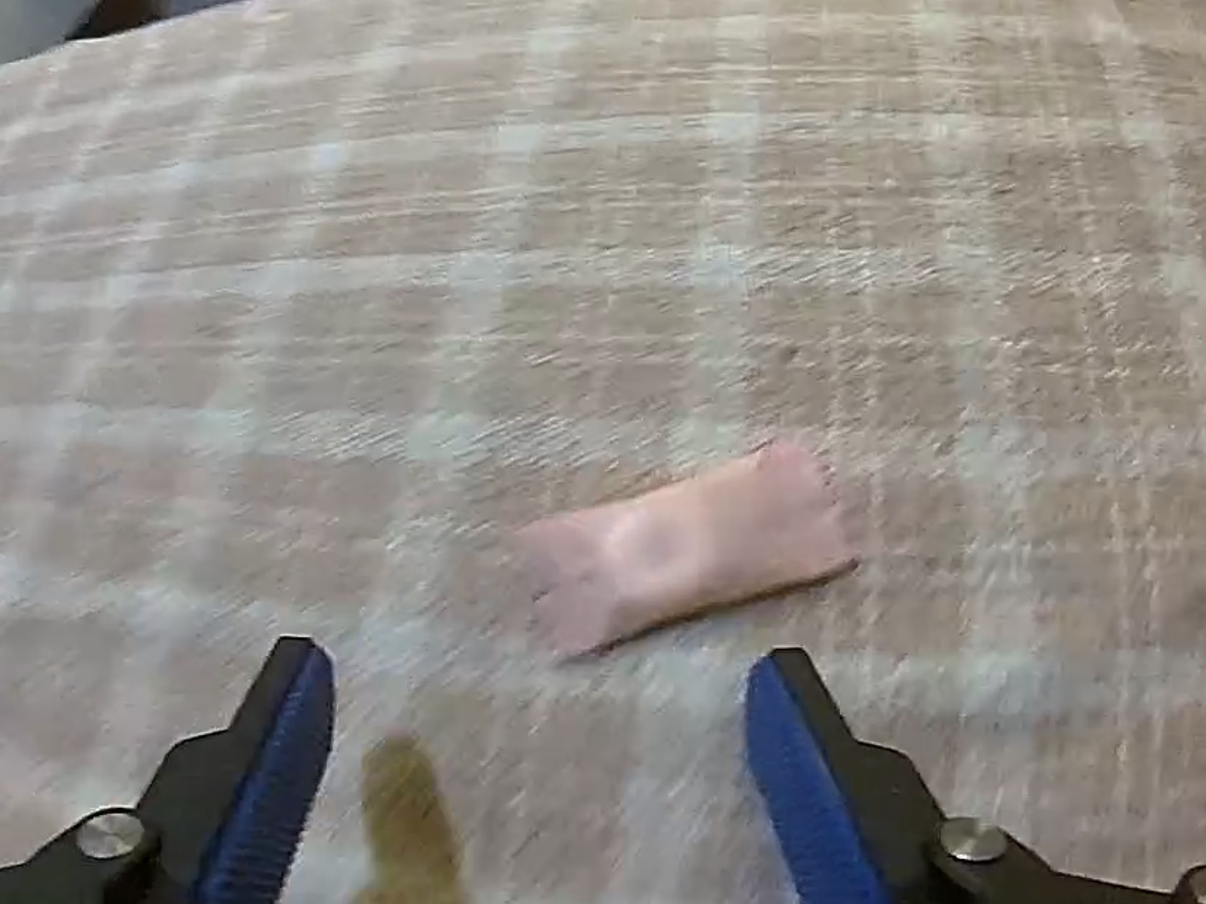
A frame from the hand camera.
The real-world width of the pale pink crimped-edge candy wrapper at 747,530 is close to 2.0 centimeters.
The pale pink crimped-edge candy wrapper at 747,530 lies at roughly 13.2 centimeters from the camera.
